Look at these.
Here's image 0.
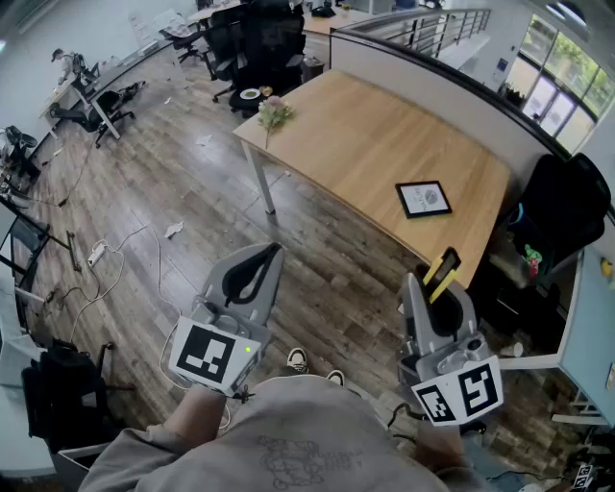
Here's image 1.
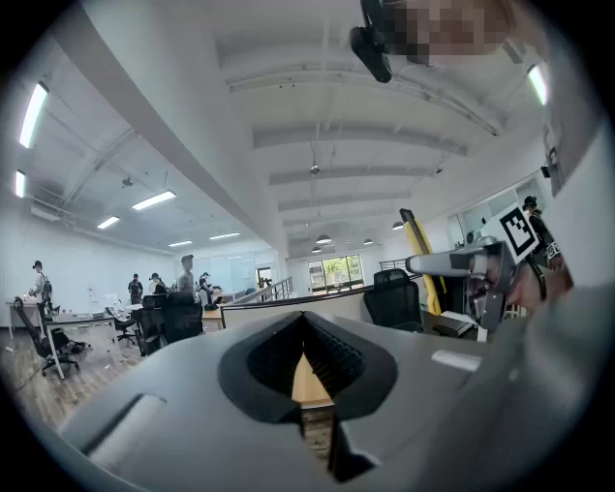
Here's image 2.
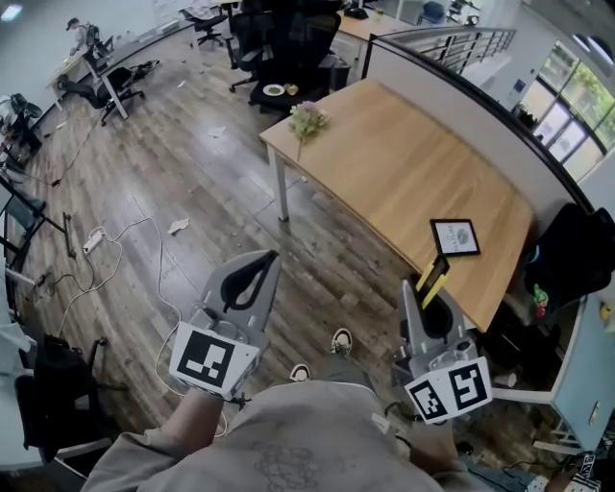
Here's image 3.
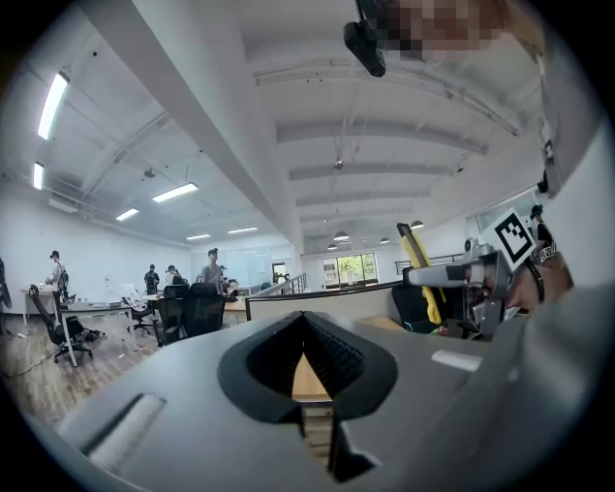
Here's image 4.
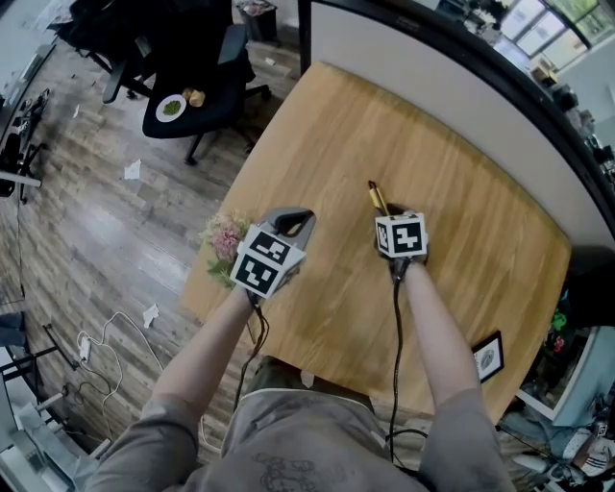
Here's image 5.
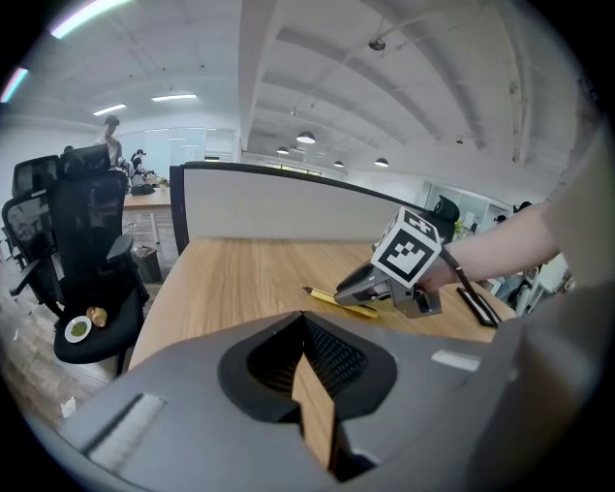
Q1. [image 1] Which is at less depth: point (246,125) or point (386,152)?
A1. Point (246,125)

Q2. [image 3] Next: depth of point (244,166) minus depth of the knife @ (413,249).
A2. 98 cm

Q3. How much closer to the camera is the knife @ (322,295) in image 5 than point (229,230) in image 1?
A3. 547 cm

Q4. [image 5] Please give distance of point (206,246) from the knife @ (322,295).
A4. 39 cm

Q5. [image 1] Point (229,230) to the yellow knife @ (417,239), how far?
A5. 664 cm

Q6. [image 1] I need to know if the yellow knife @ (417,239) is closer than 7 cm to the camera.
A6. No

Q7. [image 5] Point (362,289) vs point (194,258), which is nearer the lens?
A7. Point (362,289)

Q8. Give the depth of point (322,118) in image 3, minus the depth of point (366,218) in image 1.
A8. -461 cm

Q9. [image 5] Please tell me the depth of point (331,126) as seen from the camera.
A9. 466 cm

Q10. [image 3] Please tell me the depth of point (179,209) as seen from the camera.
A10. 418 cm

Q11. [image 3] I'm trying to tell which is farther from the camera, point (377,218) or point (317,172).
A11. Point (377,218)

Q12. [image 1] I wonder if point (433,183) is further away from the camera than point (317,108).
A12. Yes

